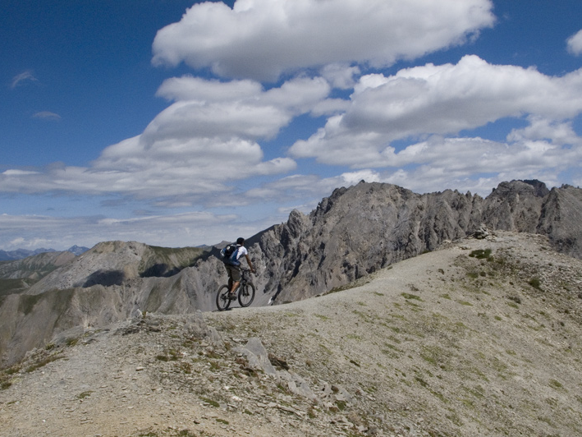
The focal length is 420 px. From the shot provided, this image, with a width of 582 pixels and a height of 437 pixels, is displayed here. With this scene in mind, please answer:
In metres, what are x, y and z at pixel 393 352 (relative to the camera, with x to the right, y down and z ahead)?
(6.06, 7.94, 24.72)

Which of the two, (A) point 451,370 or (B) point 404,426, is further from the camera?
(A) point 451,370

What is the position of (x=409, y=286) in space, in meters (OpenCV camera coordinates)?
(11.18, 6.43, 39.54)

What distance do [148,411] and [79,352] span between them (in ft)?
21.5

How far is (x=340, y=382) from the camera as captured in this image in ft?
61.5

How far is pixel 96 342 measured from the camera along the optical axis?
18.1m

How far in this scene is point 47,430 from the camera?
11792 mm

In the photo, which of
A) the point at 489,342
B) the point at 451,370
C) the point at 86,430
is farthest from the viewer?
the point at 489,342

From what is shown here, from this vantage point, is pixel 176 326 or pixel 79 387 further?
pixel 176 326

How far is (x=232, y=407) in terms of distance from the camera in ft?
44.7

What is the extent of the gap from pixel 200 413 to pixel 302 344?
960cm

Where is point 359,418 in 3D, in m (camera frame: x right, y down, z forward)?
(2.57, 7.54, 15.82)

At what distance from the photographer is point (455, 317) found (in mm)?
34127

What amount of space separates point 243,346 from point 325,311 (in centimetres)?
1166

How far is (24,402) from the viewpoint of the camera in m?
13.6

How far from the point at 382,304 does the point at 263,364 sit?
59.2ft

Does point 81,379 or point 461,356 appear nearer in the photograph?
point 81,379

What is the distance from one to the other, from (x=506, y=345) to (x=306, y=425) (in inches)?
939

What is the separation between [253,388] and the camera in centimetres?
1515

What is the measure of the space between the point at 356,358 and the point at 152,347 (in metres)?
10.7

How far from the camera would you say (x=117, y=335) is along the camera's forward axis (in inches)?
733

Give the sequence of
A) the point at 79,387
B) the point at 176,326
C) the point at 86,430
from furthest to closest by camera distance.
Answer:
the point at 176,326, the point at 79,387, the point at 86,430

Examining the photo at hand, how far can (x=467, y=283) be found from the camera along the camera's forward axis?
43.0 meters
